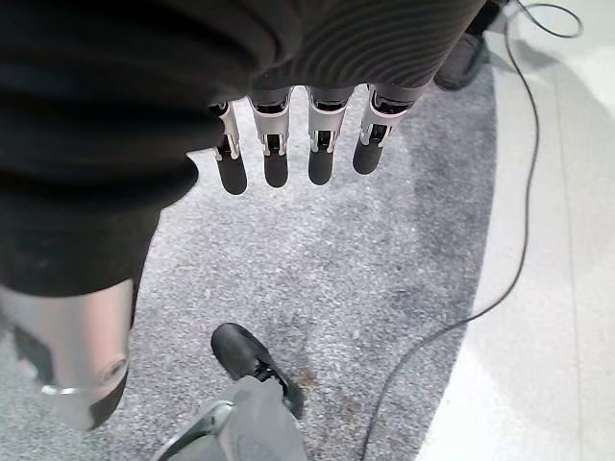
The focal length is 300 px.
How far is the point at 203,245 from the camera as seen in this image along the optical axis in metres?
0.604

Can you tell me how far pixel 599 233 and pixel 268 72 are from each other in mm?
892

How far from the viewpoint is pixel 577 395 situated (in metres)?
0.546

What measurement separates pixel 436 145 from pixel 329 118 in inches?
27.48

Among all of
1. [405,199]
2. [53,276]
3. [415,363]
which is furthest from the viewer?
[405,199]

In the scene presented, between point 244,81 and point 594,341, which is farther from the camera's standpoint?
point 594,341

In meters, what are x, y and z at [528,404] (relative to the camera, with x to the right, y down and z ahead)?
(0.413, 0.277, 0.536)

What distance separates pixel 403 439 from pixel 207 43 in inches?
24.03

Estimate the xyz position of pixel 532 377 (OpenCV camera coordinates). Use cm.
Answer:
(43.4, 23.8, 55.4)

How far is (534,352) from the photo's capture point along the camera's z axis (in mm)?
569

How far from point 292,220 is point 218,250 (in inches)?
6.40

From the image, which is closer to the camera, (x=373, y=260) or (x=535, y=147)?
(x=373, y=260)

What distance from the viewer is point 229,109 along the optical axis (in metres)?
0.114

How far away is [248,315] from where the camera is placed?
0.566 m

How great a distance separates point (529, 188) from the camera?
700 millimetres

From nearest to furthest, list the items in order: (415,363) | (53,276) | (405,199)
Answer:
(53,276), (415,363), (405,199)

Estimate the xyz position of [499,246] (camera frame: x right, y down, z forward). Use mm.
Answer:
(432, -1, 643)

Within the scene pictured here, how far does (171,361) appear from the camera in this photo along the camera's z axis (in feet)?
1.748

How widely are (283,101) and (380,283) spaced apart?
52.7cm

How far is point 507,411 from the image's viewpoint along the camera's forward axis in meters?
0.531

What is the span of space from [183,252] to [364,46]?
0.572m

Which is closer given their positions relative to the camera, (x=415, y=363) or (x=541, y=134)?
(x=415, y=363)

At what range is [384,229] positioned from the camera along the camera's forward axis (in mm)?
641
